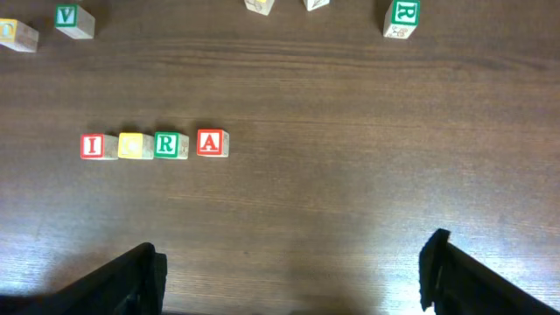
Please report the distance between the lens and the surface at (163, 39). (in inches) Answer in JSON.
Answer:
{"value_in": 14.9}
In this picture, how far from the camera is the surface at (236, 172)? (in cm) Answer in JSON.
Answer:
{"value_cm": 35.7}
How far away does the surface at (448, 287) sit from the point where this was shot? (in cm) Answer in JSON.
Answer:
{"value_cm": 7.8}
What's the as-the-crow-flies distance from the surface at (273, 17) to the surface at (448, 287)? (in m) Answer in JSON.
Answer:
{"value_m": 0.367}
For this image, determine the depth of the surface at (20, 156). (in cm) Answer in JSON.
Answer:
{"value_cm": 38.5}
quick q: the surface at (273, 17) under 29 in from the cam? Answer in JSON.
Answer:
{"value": true}
